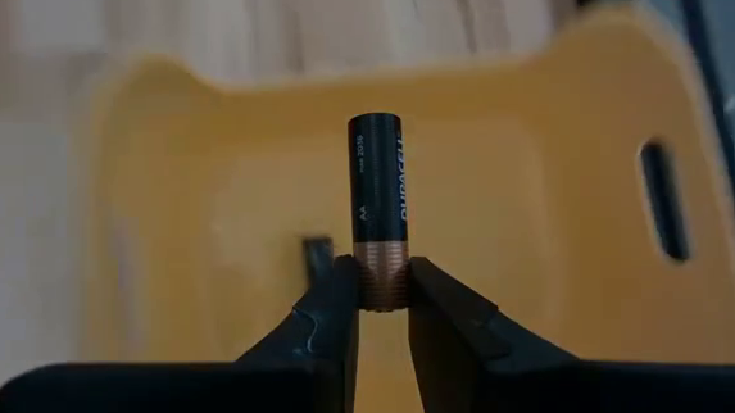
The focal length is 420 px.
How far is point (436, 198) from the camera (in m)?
0.215
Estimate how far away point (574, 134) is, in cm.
21.7
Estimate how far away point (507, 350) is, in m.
0.061
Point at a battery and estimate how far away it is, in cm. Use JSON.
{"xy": [375, 128], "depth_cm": 9.7}
